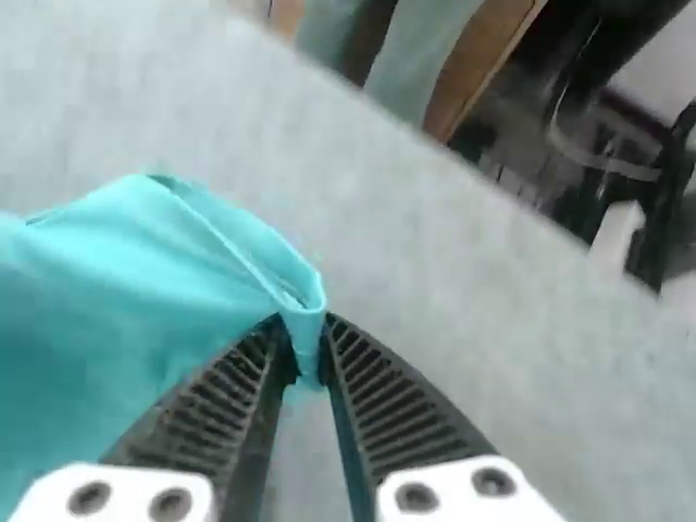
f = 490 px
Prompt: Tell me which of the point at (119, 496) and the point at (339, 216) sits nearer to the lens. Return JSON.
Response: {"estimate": "point at (119, 496)"}

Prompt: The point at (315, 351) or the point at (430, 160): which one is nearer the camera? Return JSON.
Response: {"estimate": "point at (315, 351)"}

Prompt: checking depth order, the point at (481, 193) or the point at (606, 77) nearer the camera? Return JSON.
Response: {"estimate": "point at (481, 193)"}

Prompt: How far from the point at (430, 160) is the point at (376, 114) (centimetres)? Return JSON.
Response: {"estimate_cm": 5.5}

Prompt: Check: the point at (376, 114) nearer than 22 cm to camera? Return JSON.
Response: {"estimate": false}

